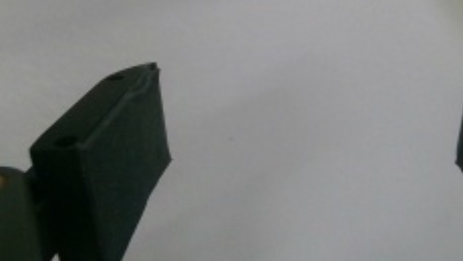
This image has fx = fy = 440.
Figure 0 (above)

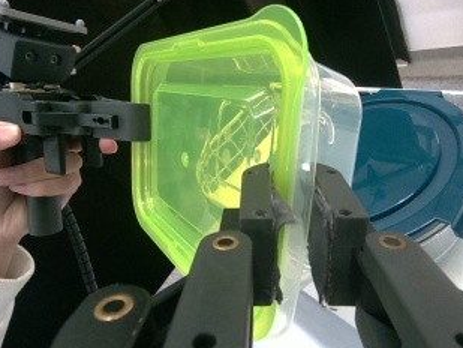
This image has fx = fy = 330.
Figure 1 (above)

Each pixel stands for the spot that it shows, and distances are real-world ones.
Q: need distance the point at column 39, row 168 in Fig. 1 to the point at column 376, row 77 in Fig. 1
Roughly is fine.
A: 58 in
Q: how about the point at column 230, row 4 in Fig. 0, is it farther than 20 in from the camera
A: nope
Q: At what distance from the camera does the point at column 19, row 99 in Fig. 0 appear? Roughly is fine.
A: 7 in
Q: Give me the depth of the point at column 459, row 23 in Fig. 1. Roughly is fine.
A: 56 in
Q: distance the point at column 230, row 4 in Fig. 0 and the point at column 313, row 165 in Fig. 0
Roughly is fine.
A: 3 in
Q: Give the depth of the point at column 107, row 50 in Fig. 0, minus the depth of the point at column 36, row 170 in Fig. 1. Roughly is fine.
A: -4 in
